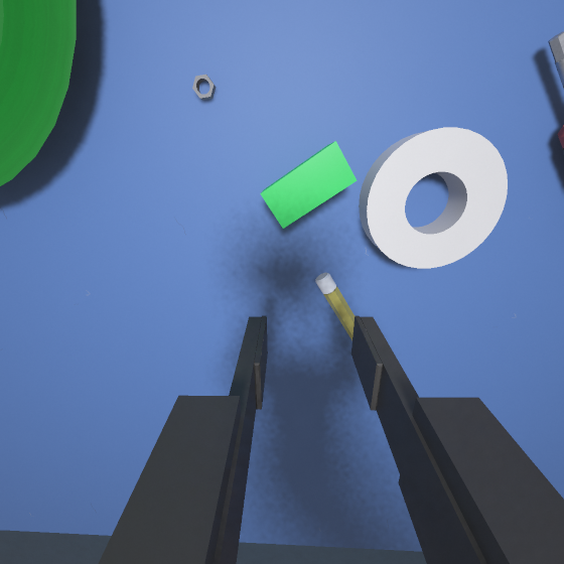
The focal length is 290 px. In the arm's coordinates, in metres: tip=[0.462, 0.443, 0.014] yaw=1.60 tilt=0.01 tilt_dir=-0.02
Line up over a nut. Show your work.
Nut: at (198, 82)
Where the gripper would land: (302, 279)
Gap right in the image: about -0.055 m
Gap up in the image: about 0.109 m
Image right, in the arm's axes = (cos(yaw), sin(yaw)) = (cos(1.60), sin(1.60)) = (-0.029, 1.000)
Image up, in the arm's axes = (-sin(yaw), cos(yaw)) = (-1.000, -0.029)
Move = gap right * image right + gap up * image up = -0.055 * (-0.029, 1.000) + 0.109 * (-1.000, -0.029) = (-0.107, -0.058) m
Goal = tip + move = (0.462, 0.443) + (-0.107, -0.058) = (0.355, 0.385) m
Length of the move = sqrt((-0.107)^2 + (-0.058)^2) = 0.122 m
Lined up to begin with (within 0.02 m)? 0.122 >= 0.02, so no
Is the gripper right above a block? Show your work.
Block: at (308, 184)
Where the gripper would land: (302, 279)
Gap right in the image: about 0.001 m
Gap up in the image: about 0.060 m
Image right, in the arm's axes = (cos(yaw), sin(yaw)) = (cos(1.60), sin(1.60)) = (-0.029, 1.000)
Image up, in the arm's axes = (-sin(yaw), cos(yaw)) = (-1.000, -0.029)
Move = gap right * image right + gap up * image up = 0.001 * (-0.029, 1.000) + 0.060 * (-1.000, -0.029) = (-0.060, -0.001) m
Goal = tip + move = (0.462, 0.443) + (-0.060, -0.001) = (0.402, 0.442) m
Length of the move = sqrt((-0.060)^2 + (-0.001)^2) = 0.060 m
Lined up (within 0.02 m)? 0.060 >= 0.02, so no
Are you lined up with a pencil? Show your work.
Pencil: at (336, 301)
Where the gripper would land: (302, 279)
Gap right in the image: about 0.022 m
Gap up in the image: about -0.012 m
Image right, in the arm's axes = (cos(yaw), sin(yaw)) = (cos(1.60), sin(1.60)) = (-0.029, 1.000)
Image up, in the arm's axes = (-sin(yaw), cos(yaw)) = (-1.000, -0.029)
Move = gap right * image right + gap up * image up = 0.022 * (-0.029, 1.000) + (-0.012) * (-1.000, -0.029) = (0.011, 0.022) m
Goal = tip + move = (0.462, 0.443) + (0.011, 0.022) = (0.473, 0.465) m
Length of the move = sqrt(0.011^2 + 0.022^2) = 0.025 m
Lined up (within 0.02 m)? 0.025 >= 0.02, so no
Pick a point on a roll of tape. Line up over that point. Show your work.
Roll of tape: at (464, 205)
Where the gripper would land: (302, 279)
Gap right in the image: about 0.084 m
Gap up in the image: about 0.049 m
Image right, in the arm's axes = (cos(yaw), sin(yaw)) = (cos(1.60), sin(1.60)) = (-0.029, 1.000)
Image up, in the arm's axes = (-sin(yaw), cos(yaw)) = (-1.000, -0.029)
Move = gap right * image right + gap up * image up = 0.084 * (-0.029, 1.000) + 0.049 * (-1.000, -0.029) = (-0.051, 0.083) m
Goal = tip + move = (0.462, 0.443) + (-0.051, 0.083) = (0.411, 0.526) m
Length of the move = sqrt((-0.051)^2 + 0.083^2) = 0.097 m
Lined up to begin with (within 0.02 m)? 0.097 >= 0.02, so no
